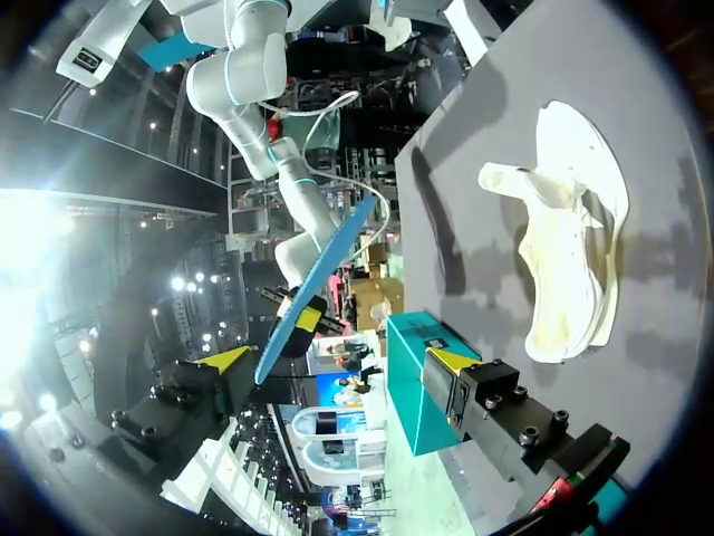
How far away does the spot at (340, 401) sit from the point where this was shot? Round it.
585 cm
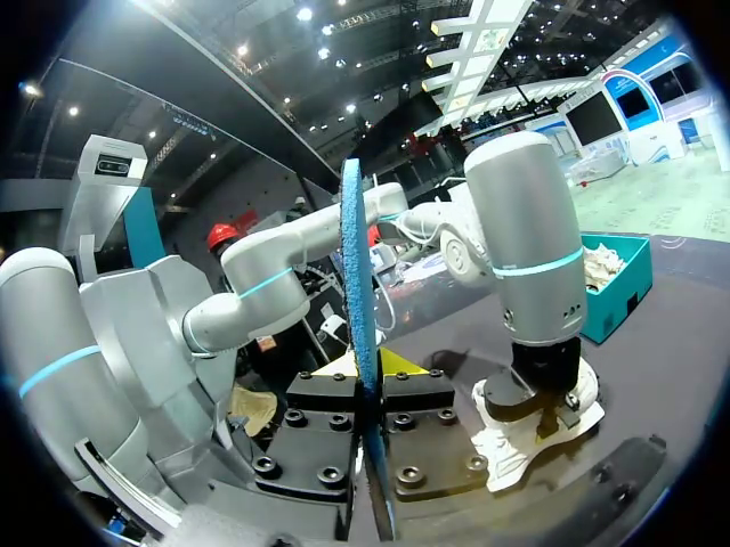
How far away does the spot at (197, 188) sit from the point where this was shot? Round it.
605 cm
